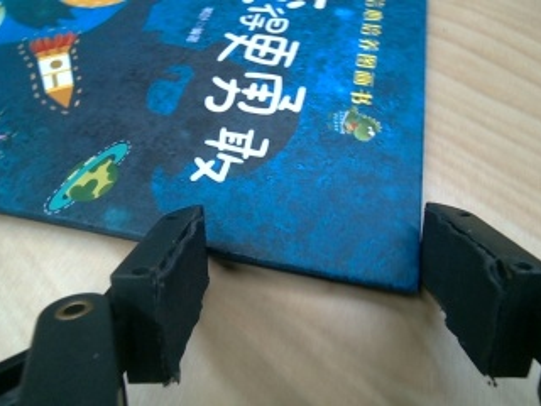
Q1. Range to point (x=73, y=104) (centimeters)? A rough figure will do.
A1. Estimated at 12 cm.

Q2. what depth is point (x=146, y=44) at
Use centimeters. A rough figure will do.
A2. Its depth is about 14 cm.

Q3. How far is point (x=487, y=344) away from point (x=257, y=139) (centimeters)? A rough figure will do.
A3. 8 cm or so.

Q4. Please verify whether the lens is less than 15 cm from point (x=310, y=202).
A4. yes

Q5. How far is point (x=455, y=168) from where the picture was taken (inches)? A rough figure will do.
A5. It's 5 in away.

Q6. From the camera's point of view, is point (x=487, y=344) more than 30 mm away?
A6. yes

